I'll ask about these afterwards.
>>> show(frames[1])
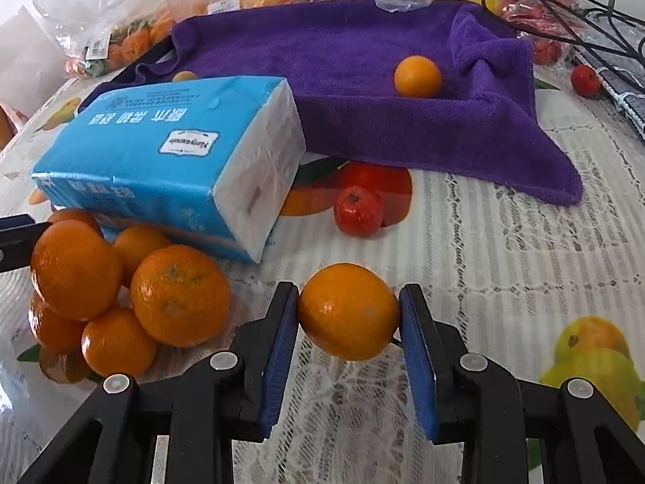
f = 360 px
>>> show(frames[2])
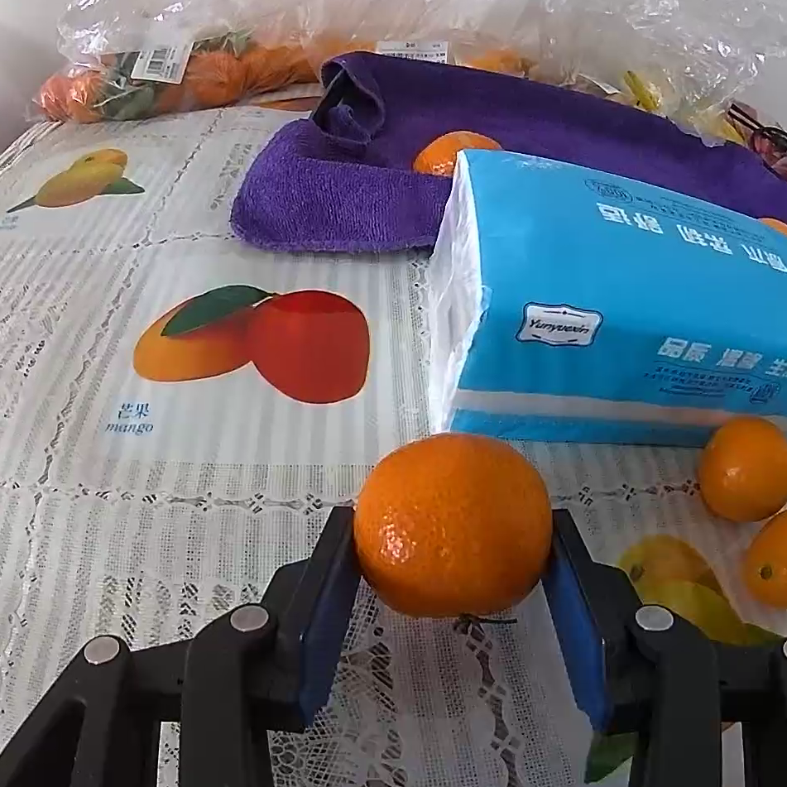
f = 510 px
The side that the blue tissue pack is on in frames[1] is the left.
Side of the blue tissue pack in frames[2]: right.
